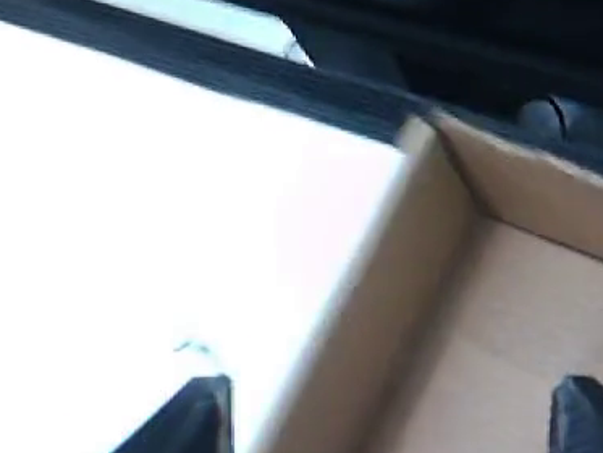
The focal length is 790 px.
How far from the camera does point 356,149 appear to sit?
0.271 m

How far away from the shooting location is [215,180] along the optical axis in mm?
289

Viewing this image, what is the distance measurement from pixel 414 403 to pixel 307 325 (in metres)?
0.045

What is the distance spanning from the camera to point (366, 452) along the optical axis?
22.2cm

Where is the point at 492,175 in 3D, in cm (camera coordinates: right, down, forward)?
(5.0, -1.3, 20.4)

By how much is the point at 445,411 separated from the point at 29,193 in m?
0.190

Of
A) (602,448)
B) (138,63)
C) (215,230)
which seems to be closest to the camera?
(602,448)

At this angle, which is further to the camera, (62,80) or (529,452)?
(62,80)

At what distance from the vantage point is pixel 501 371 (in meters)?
0.217

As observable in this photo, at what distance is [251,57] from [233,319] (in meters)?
0.106

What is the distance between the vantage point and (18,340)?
29.4cm

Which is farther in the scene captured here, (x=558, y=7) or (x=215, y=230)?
(x=215, y=230)

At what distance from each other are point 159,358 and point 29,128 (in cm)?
12.7

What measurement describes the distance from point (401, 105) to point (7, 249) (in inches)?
6.29

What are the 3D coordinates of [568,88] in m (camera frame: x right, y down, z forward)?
(0.087, -0.045, 0.251)

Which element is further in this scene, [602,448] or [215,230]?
[215,230]

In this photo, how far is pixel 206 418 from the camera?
0.322ft

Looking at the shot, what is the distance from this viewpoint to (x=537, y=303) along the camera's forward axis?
8.69 inches

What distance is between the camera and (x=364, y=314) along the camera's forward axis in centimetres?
20.4

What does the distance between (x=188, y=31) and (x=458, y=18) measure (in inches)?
4.77

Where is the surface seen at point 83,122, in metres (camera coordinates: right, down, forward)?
(-0.087, -0.042, 0.328)

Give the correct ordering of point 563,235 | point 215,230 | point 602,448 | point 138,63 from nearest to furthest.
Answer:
point 602,448 < point 563,235 < point 215,230 < point 138,63

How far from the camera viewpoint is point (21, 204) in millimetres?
322
